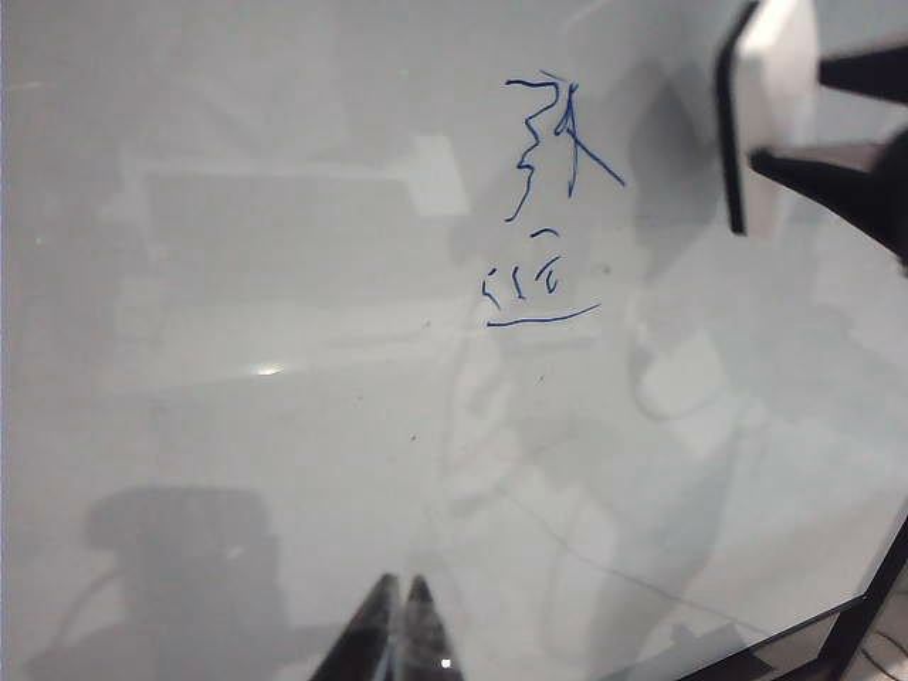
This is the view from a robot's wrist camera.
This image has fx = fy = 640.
Operator: Am I, at my fingertips, closer than 20 centimeters to the eraser at (773, 107)?
Robot: no
